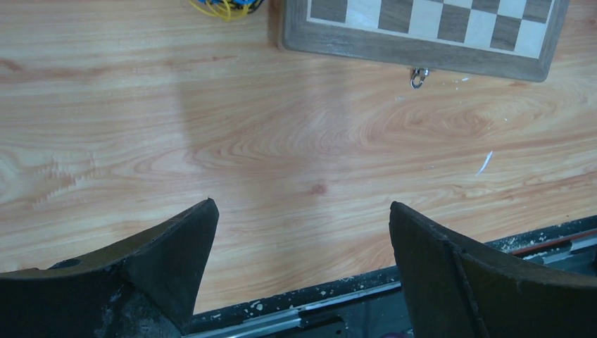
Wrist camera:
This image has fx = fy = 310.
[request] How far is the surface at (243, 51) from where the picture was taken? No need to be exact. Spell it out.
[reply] twenty-six centimetres
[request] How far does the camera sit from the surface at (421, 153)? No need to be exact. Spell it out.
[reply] thirty-four centimetres
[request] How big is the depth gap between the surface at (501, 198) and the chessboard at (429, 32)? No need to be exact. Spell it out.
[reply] eleven centimetres
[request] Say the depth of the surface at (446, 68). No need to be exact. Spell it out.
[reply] twenty-nine centimetres
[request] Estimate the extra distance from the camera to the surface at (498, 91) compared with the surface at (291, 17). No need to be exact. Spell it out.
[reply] ten centimetres
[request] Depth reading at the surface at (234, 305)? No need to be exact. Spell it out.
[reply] thirty-three centimetres
